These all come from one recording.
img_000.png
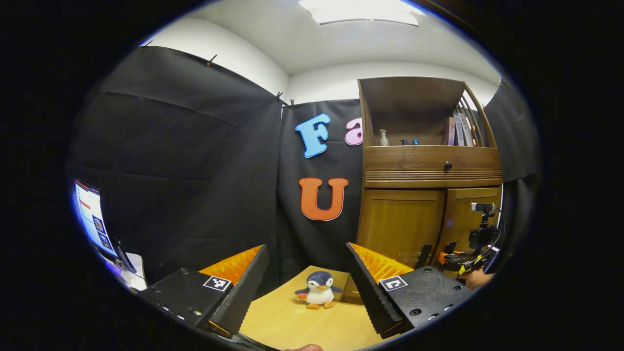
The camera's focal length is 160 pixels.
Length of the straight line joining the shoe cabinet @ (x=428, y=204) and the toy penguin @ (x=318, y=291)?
46.3 centimetres
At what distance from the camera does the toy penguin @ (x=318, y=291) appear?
38.9 centimetres
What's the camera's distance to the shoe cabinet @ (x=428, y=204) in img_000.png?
34.0 centimetres
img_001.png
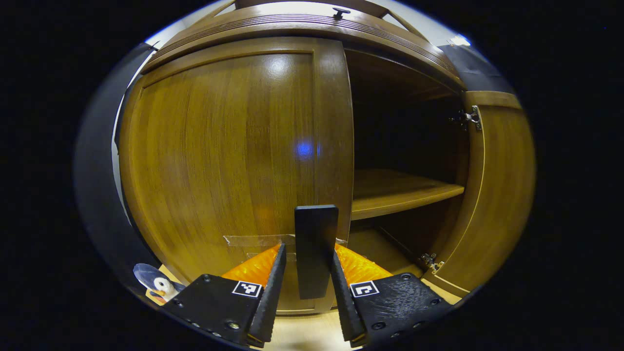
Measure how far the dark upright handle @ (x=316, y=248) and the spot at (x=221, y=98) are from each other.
15.1 centimetres
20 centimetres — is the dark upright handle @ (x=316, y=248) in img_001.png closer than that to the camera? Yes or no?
Yes
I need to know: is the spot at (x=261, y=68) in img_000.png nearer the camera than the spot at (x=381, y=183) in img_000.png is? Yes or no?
No
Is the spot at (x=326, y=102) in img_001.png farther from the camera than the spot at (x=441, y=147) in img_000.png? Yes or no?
No
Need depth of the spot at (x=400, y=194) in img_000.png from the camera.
38.0 centimetres
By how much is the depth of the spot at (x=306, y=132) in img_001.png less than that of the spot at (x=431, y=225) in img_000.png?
21.2 centimetres
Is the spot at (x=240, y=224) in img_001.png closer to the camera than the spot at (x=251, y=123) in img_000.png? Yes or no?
Yes
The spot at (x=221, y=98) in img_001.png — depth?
9.3 centimetres
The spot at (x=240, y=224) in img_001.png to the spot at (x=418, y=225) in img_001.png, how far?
40.5 centimetres
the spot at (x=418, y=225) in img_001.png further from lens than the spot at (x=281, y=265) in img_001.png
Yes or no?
Yes
